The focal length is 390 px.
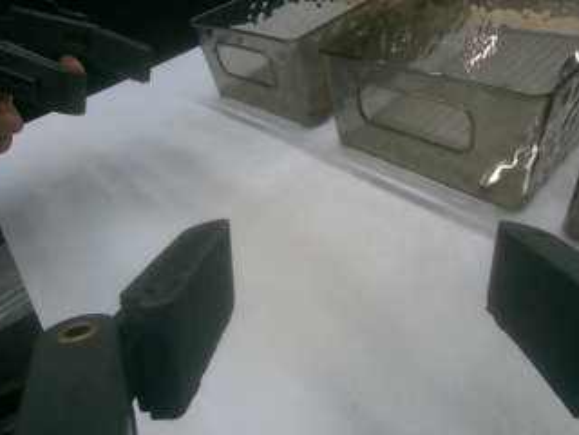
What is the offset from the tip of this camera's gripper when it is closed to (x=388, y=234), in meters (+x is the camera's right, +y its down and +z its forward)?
(0.041, 0.004, 0.125)

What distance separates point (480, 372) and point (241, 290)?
13.2 cm

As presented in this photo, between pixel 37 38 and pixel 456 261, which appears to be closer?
pixel 456 261

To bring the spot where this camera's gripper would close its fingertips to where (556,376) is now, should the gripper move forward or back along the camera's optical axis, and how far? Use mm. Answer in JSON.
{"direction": "back", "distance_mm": 41}

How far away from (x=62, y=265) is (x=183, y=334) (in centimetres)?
25.4

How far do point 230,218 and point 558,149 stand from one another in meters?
0.215

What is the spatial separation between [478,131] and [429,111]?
0.119 meters

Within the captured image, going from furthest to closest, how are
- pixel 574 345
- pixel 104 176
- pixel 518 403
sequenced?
pixel 104 176, pixel 518 403, pixel 574 345

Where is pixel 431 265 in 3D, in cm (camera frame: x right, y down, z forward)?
(7.9, 2.7, 21.2)

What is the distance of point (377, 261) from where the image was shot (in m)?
0.223

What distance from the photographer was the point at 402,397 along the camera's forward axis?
0.167 m

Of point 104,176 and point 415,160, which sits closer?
point 415,160

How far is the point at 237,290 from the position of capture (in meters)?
0.232

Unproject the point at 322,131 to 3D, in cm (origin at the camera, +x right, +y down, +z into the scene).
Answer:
(2.9, -7.3, 33.5)

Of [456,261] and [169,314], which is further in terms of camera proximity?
[456,261]

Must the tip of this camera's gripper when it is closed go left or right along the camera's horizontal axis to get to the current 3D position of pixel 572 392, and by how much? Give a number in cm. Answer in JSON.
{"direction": "right", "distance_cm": 3.2}

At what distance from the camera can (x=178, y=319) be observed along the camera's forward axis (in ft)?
0.231

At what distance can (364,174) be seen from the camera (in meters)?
0.281

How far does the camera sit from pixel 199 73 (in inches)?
19.05

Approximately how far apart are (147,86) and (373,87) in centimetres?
32.9

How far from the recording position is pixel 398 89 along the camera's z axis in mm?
232

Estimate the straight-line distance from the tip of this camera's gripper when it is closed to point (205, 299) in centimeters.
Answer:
4.7

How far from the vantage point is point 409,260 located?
0.717 feet

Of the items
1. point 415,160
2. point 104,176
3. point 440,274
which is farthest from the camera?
point 104,176

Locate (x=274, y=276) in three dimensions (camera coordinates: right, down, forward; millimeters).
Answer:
(-8, 35, 234)

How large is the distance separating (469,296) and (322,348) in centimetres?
7.9

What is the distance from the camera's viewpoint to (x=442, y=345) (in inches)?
7.06
